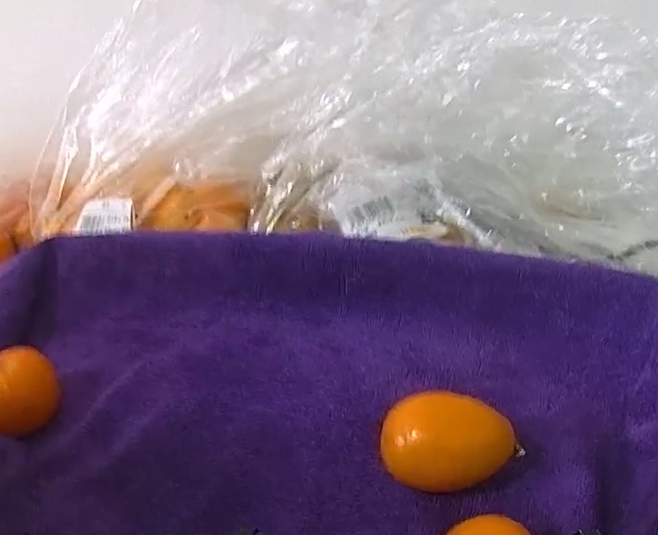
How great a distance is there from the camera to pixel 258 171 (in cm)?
33.9

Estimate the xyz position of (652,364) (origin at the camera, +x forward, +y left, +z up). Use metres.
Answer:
(0.167, -0.115, -0.030)

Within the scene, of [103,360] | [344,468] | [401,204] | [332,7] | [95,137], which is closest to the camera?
[344,468]

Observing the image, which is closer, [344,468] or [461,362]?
[344,468]

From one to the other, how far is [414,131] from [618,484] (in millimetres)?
215

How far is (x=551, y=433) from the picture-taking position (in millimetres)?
170

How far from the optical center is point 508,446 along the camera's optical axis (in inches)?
5.97

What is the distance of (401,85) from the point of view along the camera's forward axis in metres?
0.303

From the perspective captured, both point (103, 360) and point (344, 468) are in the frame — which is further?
point (103, 360)

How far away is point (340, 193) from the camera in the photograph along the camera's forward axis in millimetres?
275

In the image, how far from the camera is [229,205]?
1.064 ft

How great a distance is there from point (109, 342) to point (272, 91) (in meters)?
0.181

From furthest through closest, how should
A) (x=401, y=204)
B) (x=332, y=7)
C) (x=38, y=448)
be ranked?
1. (x=332, y=7)
2. (x=401, y=204)
3. (x=38, y=448)

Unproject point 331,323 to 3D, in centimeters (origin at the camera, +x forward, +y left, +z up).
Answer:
(24.1, -0.1, -2.5)

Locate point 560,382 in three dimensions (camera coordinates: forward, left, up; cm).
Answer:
(19.3, -8.9, -4.2)

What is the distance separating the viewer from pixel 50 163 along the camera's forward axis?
361 mm

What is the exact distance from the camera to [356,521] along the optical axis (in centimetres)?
15.2

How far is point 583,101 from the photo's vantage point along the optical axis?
0.849ft

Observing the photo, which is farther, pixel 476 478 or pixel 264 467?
pixel 264 467

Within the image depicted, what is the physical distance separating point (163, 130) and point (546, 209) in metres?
0.244

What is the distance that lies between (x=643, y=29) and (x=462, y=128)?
0.513 feet

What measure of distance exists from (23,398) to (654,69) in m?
0.317

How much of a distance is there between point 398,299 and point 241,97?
18.5 centimetres
